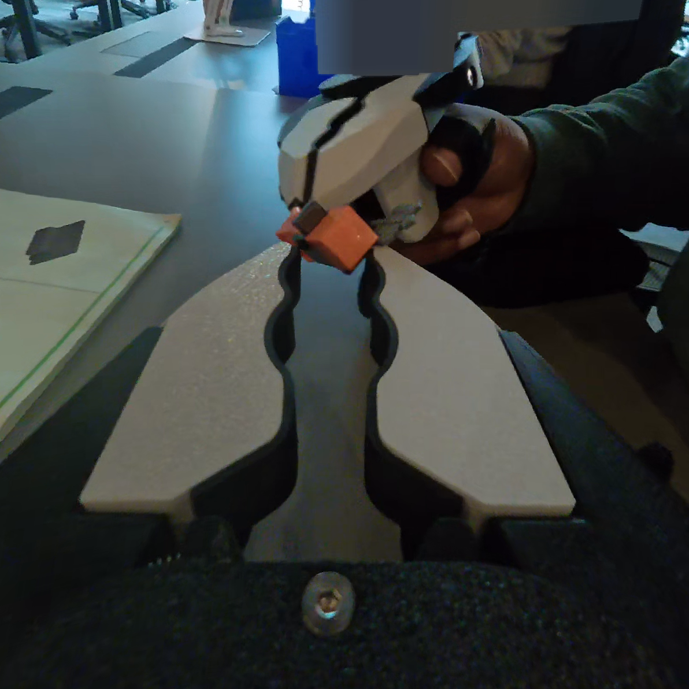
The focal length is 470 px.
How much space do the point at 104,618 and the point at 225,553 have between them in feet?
0.04

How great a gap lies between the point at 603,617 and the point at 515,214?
26.3 cm

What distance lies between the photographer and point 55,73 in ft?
1.85

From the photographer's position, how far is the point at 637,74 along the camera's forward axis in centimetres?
88.4

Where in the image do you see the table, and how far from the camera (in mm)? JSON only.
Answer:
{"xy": [118, 136], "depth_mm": 441}

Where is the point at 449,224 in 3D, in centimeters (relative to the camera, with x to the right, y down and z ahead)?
(5.4, -6.3, 23.0)

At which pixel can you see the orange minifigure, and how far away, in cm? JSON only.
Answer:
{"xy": [332, 238], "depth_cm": 11.9}

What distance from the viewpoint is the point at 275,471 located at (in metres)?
0.07

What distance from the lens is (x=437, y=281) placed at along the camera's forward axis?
11.0 cm

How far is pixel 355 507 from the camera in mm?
204

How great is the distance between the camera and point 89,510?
65mm

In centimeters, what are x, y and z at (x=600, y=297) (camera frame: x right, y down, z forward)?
(18.3, -3.7, 33.4)

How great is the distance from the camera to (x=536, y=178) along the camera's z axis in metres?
0.27

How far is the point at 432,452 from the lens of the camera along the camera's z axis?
0.07 m

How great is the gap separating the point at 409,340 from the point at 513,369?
0.065ft

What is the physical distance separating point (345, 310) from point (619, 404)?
161mm
